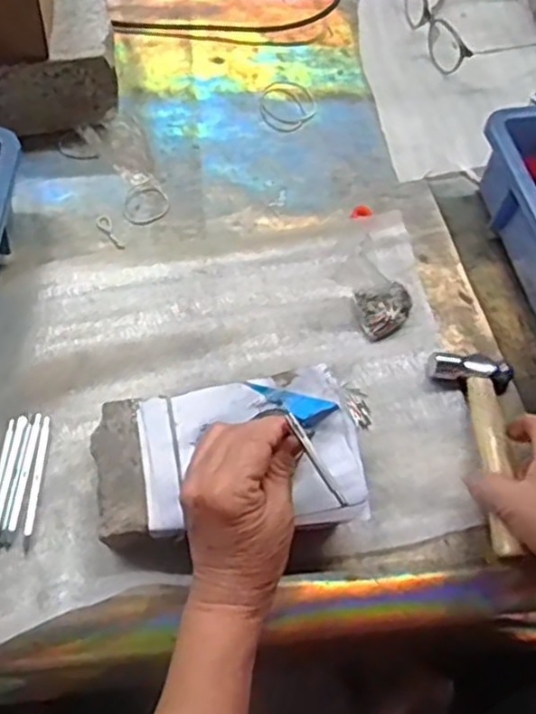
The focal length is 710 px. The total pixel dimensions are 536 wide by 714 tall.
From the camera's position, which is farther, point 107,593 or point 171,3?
point 171,3

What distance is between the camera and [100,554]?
1.496ft

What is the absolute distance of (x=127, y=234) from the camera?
0.58 metres

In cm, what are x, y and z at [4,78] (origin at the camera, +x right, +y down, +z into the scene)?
(-21.2, -22.5, 55.8)

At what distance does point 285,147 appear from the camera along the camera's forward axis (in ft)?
2.10

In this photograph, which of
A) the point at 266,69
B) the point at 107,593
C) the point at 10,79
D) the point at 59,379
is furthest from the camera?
the point at 266,69

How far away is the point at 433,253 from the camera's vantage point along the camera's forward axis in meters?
0.61

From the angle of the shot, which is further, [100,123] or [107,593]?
[100,123]

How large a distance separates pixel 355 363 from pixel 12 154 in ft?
0.98

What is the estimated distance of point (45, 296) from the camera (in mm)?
519

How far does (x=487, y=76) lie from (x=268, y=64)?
8.39 inches

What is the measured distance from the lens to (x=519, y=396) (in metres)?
0.54

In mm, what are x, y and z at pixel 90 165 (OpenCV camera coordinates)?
(-153, -165, 602)

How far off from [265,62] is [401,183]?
0.622 ft

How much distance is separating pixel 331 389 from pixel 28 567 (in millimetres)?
225

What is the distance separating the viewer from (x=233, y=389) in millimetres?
478

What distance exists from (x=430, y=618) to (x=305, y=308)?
23.6 cm

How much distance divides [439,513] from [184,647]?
206 mm

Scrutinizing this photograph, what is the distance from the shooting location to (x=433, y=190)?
63.5 centimetres

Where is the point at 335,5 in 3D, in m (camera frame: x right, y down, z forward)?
(0.068, -0.354, 0.714)

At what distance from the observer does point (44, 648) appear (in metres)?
0.44

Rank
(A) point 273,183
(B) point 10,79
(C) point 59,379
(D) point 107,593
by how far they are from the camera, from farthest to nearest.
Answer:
(A) point 273,183, (B) point 10,79, (C) point 59,379, (D) point 107,593

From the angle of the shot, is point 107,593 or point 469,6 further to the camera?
point 469,6
